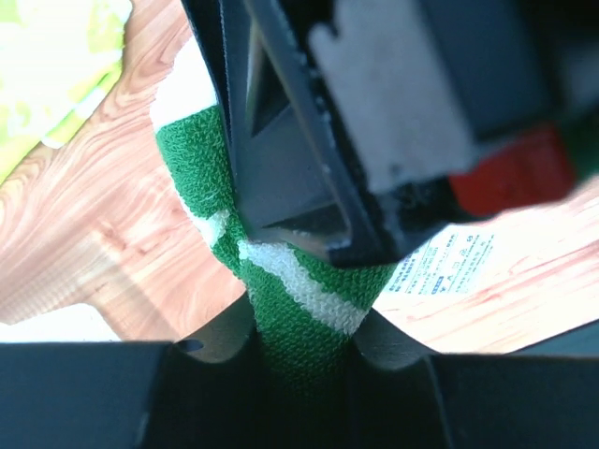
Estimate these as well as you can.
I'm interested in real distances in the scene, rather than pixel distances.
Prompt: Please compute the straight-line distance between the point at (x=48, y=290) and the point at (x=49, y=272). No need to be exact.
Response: 23 mm.

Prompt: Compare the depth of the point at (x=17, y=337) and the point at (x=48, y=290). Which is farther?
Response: The point at (x=48, y=290).

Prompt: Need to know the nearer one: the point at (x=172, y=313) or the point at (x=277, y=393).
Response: The point at (x=277, y=393).

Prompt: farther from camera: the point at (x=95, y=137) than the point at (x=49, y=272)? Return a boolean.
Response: False

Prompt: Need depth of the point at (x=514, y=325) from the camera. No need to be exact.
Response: 318 mm.

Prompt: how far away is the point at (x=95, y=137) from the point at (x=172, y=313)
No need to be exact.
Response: 184 mm.

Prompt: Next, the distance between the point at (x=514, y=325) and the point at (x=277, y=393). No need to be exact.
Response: 301 mm.

